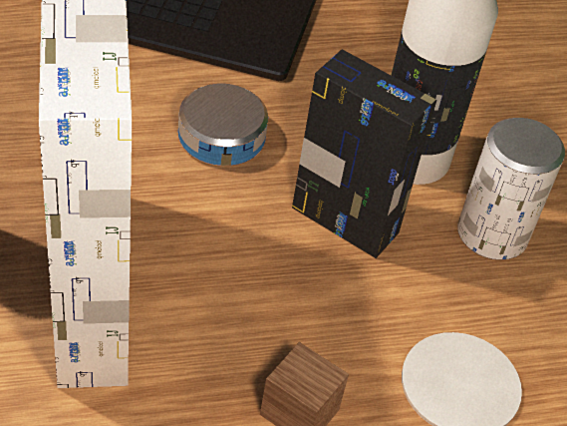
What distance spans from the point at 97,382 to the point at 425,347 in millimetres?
276

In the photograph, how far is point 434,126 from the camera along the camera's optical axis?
1.06 meters

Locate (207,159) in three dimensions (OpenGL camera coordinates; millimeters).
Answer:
(-71, 51, -1092)

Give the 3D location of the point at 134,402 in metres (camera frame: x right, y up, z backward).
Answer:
(-0.119, -0.151, -0.920)

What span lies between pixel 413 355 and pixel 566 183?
0.897 feet

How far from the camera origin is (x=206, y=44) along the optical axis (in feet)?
3.93

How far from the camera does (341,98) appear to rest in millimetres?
951

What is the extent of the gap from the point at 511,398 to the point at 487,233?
0.15 metres

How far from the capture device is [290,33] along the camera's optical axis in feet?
4.01

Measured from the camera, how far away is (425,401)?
94.8 cm

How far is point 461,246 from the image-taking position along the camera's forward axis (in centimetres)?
106.8

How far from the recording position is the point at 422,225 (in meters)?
1.08

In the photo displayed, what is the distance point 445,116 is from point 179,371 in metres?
0.33

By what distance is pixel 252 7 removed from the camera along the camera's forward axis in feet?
4.08

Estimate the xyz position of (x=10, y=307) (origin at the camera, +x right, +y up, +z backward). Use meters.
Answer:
(-0.230, -0.080, -0.967)

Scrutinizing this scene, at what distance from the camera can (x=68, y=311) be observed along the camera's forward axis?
0.85 m
